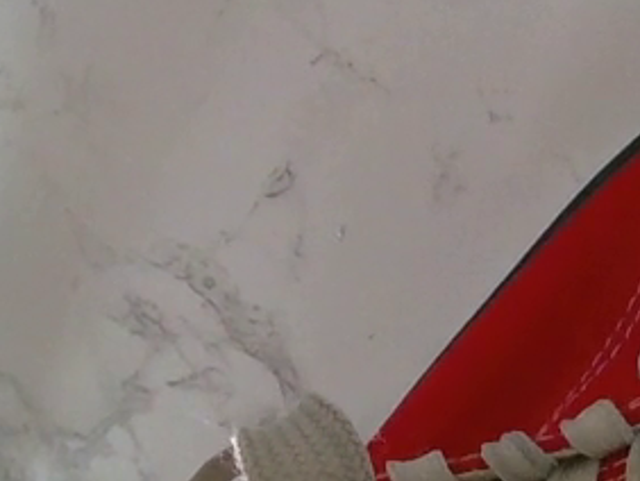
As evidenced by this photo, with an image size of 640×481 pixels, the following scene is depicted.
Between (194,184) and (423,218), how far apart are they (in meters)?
0.09

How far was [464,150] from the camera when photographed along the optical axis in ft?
0.69

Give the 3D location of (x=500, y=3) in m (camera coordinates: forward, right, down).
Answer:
(0.203, 0.041, -0.054)

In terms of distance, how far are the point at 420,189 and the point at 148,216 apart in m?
0.11

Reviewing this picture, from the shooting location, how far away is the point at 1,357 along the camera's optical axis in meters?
0.38

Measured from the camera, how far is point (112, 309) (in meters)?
0.32

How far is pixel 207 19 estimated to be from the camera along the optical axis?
275mm

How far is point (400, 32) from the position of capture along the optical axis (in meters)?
0.22

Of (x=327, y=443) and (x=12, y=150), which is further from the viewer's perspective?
(x=12, y=150)

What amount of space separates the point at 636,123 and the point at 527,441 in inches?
3.08

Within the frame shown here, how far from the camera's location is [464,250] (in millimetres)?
212

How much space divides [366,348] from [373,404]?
1.5 centimetres

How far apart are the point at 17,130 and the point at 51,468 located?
136mm

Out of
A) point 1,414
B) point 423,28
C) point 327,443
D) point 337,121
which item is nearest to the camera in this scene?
point 327,443

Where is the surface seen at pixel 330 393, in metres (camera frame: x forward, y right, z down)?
(0.244, 0.003, 0.042)

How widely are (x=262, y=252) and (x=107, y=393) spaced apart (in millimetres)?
99

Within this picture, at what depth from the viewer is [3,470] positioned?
37.9cm

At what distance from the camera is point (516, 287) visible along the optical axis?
16.9cm

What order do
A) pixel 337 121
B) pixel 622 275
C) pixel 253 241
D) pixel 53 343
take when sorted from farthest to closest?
pixel 53 343 > pixel 253 241 > pixel 337 121 > pixel 622 275

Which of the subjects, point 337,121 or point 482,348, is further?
point 337,121

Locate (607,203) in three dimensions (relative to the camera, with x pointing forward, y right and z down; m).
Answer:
(0.156, 0.050, -0.007)

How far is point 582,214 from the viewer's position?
16.0 cm

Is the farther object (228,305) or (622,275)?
(228,305)
